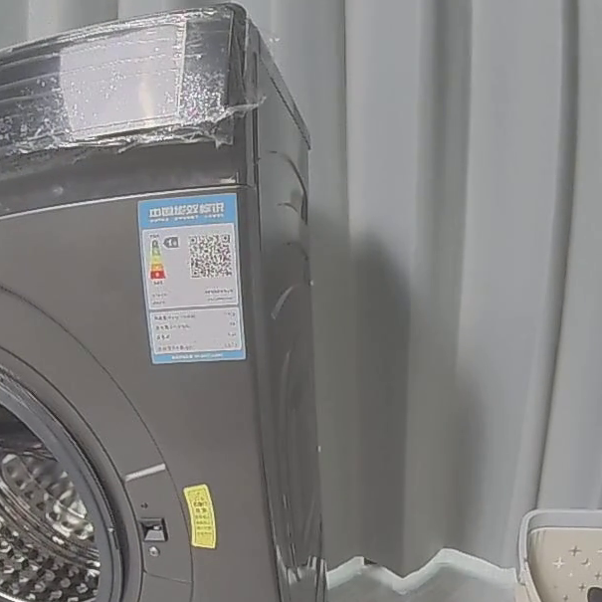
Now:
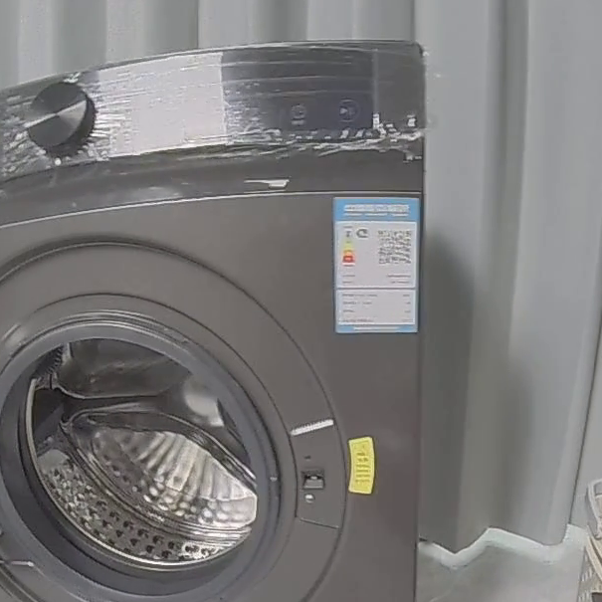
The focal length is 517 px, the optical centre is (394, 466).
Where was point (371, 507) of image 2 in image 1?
[218, 562]
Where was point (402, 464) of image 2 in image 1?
[246, 513]
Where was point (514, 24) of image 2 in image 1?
[453, 3]
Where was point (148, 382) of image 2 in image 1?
hidden
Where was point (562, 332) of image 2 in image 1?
[513, 341]
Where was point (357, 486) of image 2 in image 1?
[200, 538]
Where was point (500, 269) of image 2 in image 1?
[441, 273]
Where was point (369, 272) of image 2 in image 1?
[184, 288]
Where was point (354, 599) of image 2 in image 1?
out of view
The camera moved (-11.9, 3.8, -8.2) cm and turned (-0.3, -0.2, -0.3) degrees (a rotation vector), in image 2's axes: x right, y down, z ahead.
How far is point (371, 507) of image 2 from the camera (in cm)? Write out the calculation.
Same point in image 1: (218, 562)
Lens distortion: too large to triangulate
Depth by eye: about 49.4 cm
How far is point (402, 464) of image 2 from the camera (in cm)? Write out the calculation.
Same point in image 1: (246, 513)
Lens distortion: small
Corrected for the turn = (246, 513) rotated by (0.3, 0.2, 0.3) degrees = (248, 509)
Disparity in x = 248 - 402 = -154 px
Pixels from centre = 248 - 394 = -146 px
Depth = (focal length * move right - pixels from centre * move ahead) / disparity = (517 * (-11.9) - (-146) * (-8.2)) / (-154) = (-6152.3 - 1197.2) / (-154) = -7349.5 / (-154) = 47.7 cm
